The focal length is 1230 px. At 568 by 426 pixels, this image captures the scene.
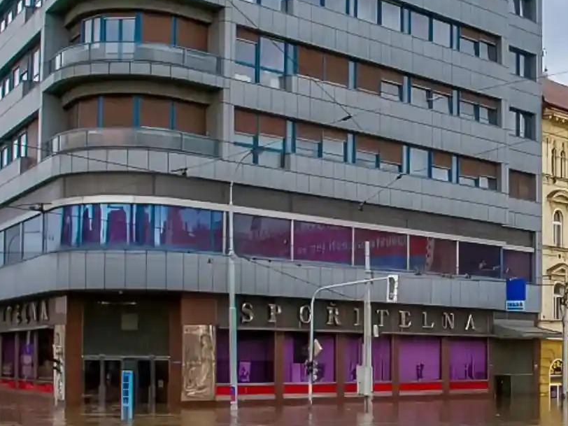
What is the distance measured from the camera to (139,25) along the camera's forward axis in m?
49.0

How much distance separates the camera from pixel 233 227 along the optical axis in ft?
164

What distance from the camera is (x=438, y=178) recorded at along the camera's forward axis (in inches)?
2332

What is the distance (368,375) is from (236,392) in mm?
6505

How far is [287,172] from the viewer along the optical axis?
52.0 meters

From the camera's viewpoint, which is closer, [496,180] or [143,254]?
[143,254]

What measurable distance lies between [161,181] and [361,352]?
13.7 metres

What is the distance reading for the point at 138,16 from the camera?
1928 inches

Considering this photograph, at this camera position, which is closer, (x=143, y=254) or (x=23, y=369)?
(x=143, y=254)

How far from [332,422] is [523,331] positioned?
2461cm

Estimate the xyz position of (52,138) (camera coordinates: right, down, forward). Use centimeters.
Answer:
(-921, -296, 5085)

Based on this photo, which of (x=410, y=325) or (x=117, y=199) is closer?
(x=117, y=199)

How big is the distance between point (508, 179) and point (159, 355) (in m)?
22.0

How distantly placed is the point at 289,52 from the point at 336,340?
12.9 metres

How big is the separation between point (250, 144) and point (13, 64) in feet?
47.2

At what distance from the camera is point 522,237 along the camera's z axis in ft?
207

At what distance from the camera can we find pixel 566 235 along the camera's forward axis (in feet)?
214

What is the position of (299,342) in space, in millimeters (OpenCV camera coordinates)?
(660, 5642, 53782)

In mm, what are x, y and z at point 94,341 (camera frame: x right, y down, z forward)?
(-7476, 5105, 49978)

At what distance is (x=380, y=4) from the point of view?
187 feet

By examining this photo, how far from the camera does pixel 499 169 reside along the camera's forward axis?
204 feet
